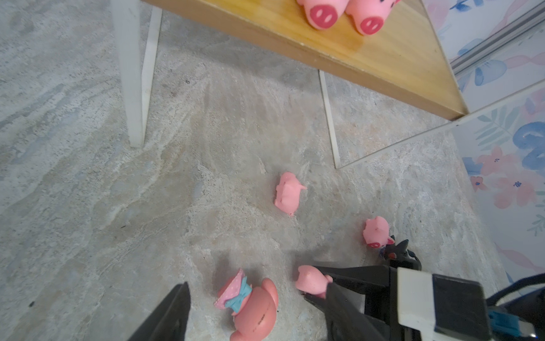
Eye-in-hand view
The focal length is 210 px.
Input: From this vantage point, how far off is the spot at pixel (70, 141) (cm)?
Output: 18.1 cm.
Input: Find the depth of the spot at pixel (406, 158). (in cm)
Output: Its depth is about 46.1 cm.
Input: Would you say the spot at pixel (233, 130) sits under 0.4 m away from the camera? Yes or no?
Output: yes
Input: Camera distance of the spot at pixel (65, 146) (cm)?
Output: 17.9 cm.
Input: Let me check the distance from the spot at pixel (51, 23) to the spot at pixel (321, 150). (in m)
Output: Roughly 0.355 m in a straight line.
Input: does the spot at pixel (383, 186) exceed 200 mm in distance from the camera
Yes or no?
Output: yes
